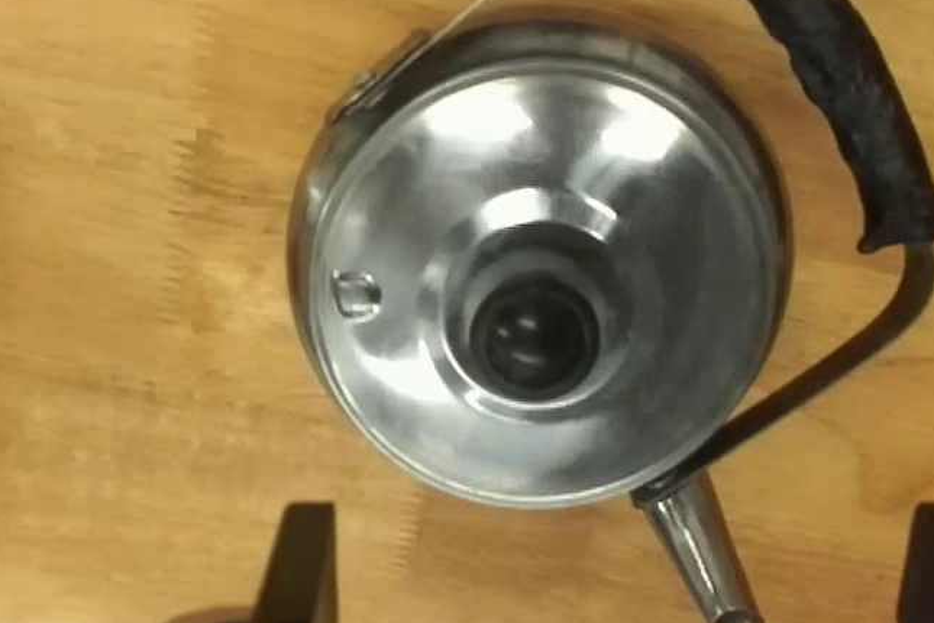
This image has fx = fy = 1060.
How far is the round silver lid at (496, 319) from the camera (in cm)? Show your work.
Physical size ≈ 10.2 cm
Opposite edges: (366, 432), (736, 114)
Size in pixels = √((736 − 366)² + (432 − 114)²) = 488 px
Depth = focal length × physical size / size in pixels = 1060 × 10.2 / 488 = 22.2 cm
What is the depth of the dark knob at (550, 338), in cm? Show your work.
Physical size ≈ 2.5 cm
Opposite edges: (469, 338), (597, 338)
Size in pixels = 597 − 469 = 128 px
Depth = focal length × physical size / size in pixels = 1060 × 2.5 / 128 = 20.7 cm
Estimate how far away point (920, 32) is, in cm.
26.2
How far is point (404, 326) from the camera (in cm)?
22.2
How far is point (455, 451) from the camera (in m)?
0.236
